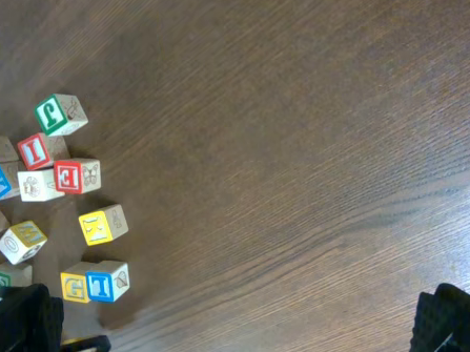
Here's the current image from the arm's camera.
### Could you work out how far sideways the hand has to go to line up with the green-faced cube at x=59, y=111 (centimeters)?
Left by 15.1 centimetres.

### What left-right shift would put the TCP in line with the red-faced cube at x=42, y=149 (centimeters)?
Left by 17.4 centimetres.

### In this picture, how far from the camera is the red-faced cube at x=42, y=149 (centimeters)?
32.8 centimetres.

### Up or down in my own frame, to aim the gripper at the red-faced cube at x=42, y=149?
Down.

